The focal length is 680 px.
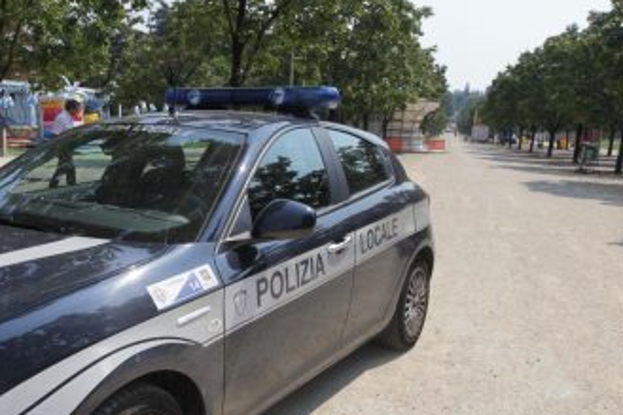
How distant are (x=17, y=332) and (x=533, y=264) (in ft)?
25.8

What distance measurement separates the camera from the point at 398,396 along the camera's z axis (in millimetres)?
4317

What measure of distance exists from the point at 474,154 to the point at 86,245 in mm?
49013

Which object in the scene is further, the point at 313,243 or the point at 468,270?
the point at 468,270

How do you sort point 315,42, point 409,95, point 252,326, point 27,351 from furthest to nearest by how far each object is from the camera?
point 409,95, point 315,42, point 252,326, point 27,351

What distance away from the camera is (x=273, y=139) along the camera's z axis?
3.43 meters

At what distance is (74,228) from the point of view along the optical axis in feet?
9.20

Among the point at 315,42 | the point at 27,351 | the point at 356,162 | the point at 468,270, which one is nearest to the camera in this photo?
the point at 27,351

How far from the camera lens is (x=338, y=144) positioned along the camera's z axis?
13.8ft

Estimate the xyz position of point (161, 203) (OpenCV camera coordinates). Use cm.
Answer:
(-67, -2, 296)

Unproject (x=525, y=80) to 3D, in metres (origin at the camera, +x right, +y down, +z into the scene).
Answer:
(15.71, -9.46, 55.24)

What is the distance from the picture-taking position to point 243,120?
367 cm

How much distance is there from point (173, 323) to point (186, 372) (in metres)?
0.20

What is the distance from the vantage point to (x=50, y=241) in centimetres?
263

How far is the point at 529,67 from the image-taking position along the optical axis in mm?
55408

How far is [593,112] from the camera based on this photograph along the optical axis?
36.9 metres

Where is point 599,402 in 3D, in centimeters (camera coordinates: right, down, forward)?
(177, 124, 456)

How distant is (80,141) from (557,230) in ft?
33.2

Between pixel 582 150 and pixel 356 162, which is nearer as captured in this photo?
pixel 356 162

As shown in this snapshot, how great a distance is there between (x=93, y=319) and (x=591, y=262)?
8338 mm

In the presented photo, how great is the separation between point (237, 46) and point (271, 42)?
152 cm

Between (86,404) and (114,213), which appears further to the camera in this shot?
(114,213)

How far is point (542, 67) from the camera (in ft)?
163
